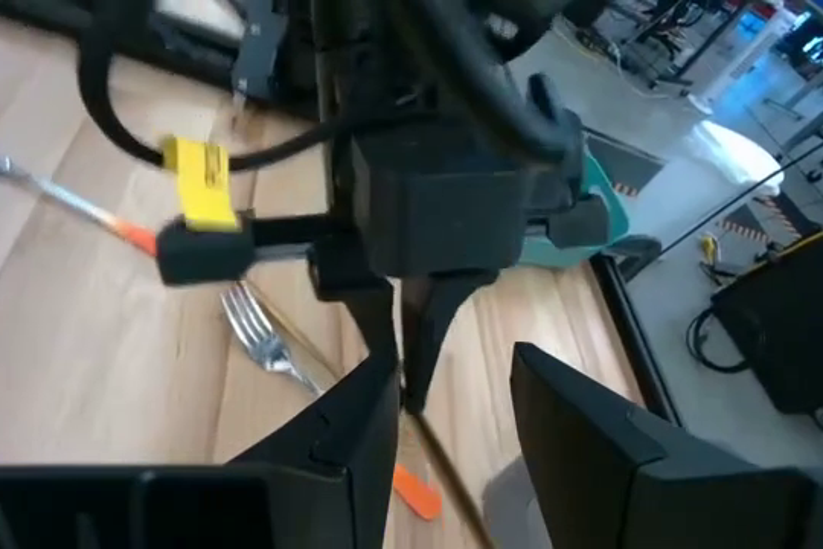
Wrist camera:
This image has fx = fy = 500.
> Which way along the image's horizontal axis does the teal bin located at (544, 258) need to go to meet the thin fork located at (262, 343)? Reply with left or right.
left
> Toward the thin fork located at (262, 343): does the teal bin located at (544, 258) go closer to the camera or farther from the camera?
closer
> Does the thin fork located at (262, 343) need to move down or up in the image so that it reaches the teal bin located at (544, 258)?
up
